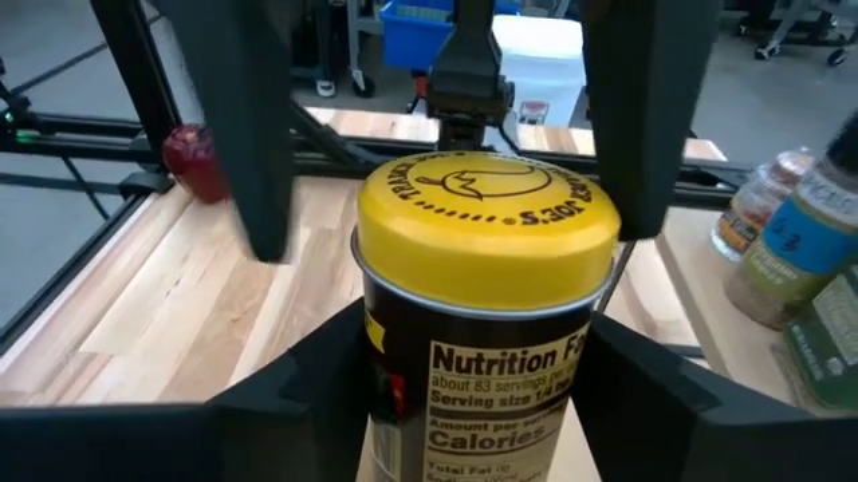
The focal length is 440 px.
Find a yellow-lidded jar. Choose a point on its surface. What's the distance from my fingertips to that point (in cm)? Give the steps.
Where the fingertips would meet: at (474, 318), depth ≈ 10.9 cm
Yellow-lidded jar: at (484, 243), depth ≈ 6.5 cm
Ahead = object depth − fingertip depth = 6.5 − 10.9 = -4.4 cm
Right of the fingertips ≈ -0.3 cm
Down from the fingertips ≈ -1.9 cm
Total distance = √(ahead² + right² + down²) = √((-4.4)² + (-0.3)² + (-1.9)²) = 4.8 cm
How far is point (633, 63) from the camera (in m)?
0.077
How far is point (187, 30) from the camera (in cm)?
6.9
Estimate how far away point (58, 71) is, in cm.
236.0
